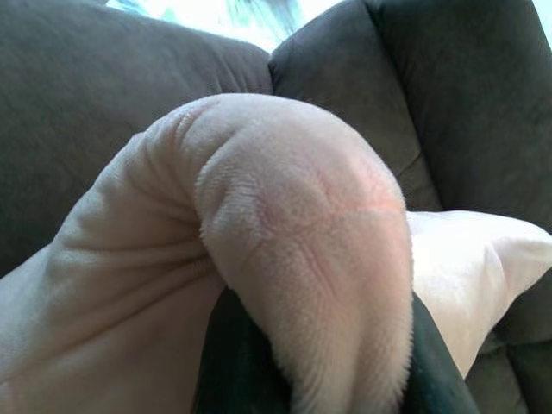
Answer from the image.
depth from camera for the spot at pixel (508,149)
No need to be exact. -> 51 cm.
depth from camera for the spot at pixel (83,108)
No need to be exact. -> 25 cm.
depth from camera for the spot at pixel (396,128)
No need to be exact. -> 55 cm.
